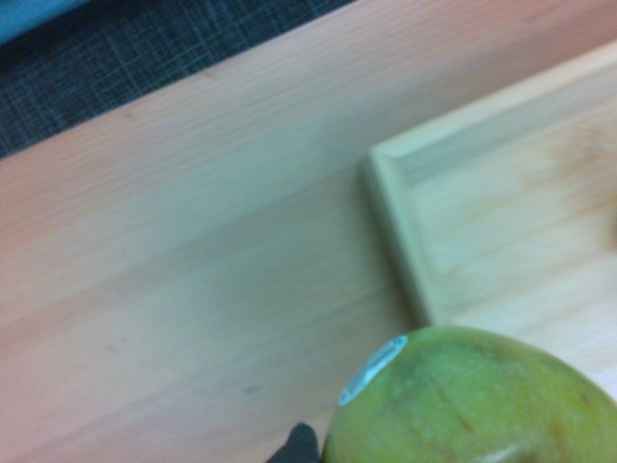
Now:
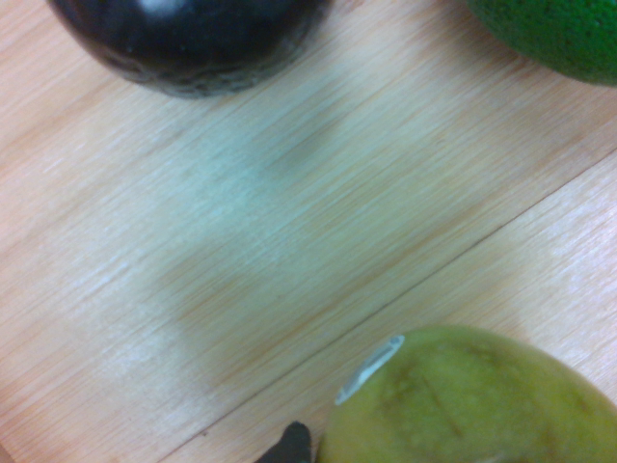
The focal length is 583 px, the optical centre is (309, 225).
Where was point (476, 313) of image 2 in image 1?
out of view
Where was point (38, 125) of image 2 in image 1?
[563, 270]
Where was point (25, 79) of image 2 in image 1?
[561, 242]
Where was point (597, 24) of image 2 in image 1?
out of view
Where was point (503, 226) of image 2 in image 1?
out of view
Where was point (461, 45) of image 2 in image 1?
out of view
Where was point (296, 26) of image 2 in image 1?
out of view
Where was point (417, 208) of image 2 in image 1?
out of view
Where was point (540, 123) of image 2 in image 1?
out of view
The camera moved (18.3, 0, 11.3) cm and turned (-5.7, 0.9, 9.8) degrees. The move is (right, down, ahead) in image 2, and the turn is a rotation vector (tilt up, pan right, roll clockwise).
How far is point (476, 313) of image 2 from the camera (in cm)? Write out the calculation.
Same point in image 1: out of view, so can't triangulate
Depth by eye ≈ 16.7 cm
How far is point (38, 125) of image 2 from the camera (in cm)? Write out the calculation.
Same point in image 1: (563, 270)
Lens distortion: small
Corrected for the turn = (563, 270) rotated by (5.7, -0.9, -9.8) degrees = (551, 169)
Shift in x = 551 - 38 = 513 px
Pixels from centre = 551 - 309 = 242 px
Depth = (focal length * move right - pixels from centre * move ahead) / shift = (583 * 18.3 - 242 * 11.3) / 513 = (10668.9 - 2734.6) / 513 = 7934.3 / 513 = 15.5 cm
